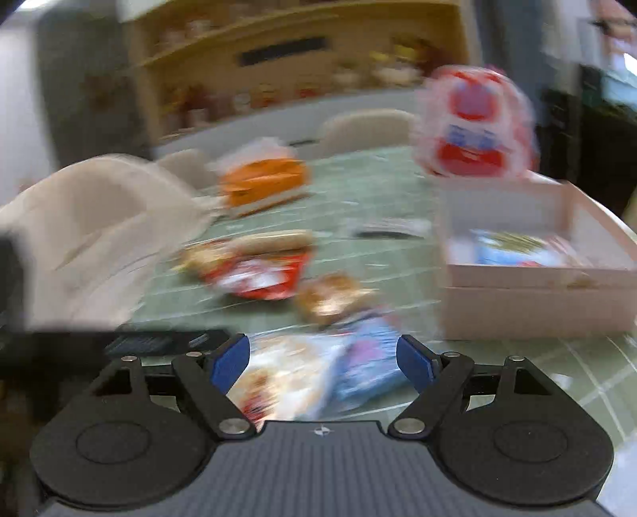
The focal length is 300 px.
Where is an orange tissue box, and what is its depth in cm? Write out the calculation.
Pixel: (257, 185)
Opposite edges: (226, 196), (308, 169)
Size in pixels = √((308 - 226)² + (196 - 169)²) = 86 px
True size ≈ 15.5 cm
Distance from the camera = focal length · true size / size in pixels = 300 · 15.5 / 86 = 54.1 cm
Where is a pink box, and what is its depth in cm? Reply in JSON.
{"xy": [487, 302], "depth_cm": 18.3}
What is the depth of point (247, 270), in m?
0.313
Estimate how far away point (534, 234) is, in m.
0.305
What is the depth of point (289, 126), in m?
1.261
